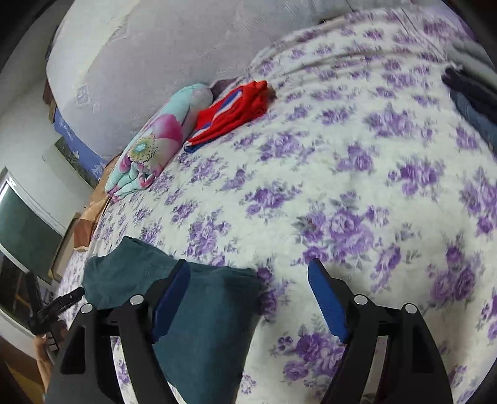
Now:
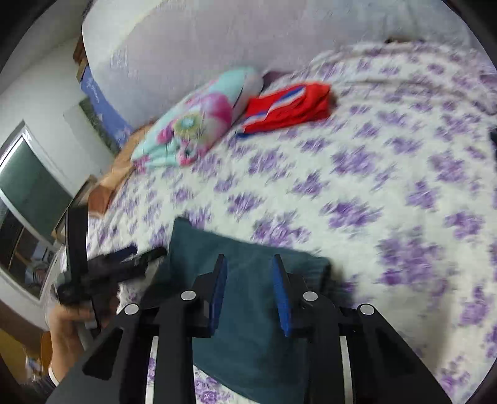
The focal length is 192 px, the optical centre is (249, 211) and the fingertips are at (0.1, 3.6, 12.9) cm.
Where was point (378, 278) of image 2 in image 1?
[296, 259]
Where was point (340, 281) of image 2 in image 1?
[256, 268]
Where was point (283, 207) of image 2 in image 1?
[212, 206]
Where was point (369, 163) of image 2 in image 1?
[294, 142]
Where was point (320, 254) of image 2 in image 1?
[236, 244]
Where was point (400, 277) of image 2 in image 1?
[324, 254]
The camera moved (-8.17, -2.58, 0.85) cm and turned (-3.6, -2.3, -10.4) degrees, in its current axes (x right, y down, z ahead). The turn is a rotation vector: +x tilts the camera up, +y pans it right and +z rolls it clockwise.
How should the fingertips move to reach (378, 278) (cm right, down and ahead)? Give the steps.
Same point in image 1: (296, 259)
Lens distortion: too large to triangulate
Depth ≈ 13.9 cm
Right of the camera ≈ 11.8 cm
Down from the camera ≈ 6.1 cm
From the fingertips = (right, down, depth) - fingertips = (11.8, 6.1, 13.9) - (0.1, 3.6, 12.9) = (11.7, 2.5, 1.0) cm
Between the fingers? no
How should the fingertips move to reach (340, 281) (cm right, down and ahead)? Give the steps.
Same point in image 1: (256, 268)
Lens distortion: too large to triangulate
Depth ≈ 15.7 cm
Right of the camera ≈ 8.5 cm
Down from the camera ≈ 6.6 cm
From the fingertips = (right, down, depth) - fingertips = (8.5, 6.6, 15.7) - (0.1, 3.6, 12.9) = (8.4, 3.0, 2.8) cm
Between the fingers? no
